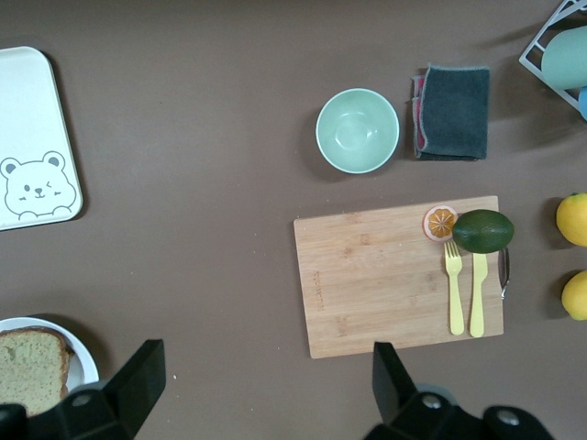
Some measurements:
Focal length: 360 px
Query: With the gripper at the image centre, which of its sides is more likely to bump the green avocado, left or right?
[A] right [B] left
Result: A
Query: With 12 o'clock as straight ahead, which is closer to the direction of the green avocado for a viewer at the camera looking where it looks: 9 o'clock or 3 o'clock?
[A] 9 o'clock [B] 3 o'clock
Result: B
